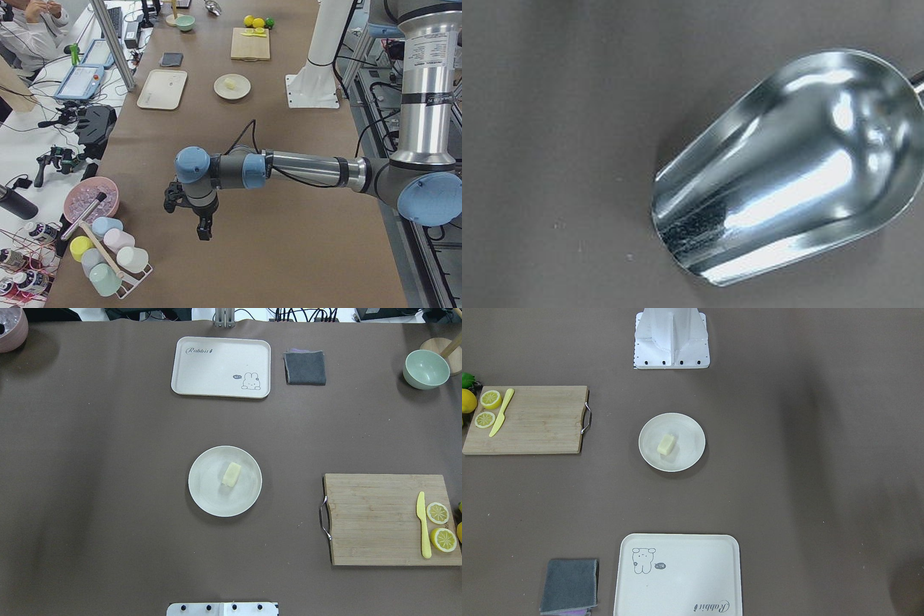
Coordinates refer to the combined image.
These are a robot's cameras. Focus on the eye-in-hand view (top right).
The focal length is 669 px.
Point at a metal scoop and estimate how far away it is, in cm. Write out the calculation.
Pixel: (798, 187)
Endpoints: (821, 53), (918, 188)
Size in pixels = √((918 - 821)² + (188 - 53)²) = 166 px
Real size ≈ 8.6 cm
Depth = focal length · real size / size in pixels = 669 · 8.6 / 166 = 34.7 cm
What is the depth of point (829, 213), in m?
0.357
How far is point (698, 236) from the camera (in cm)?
36.5
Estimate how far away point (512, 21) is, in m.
0.370
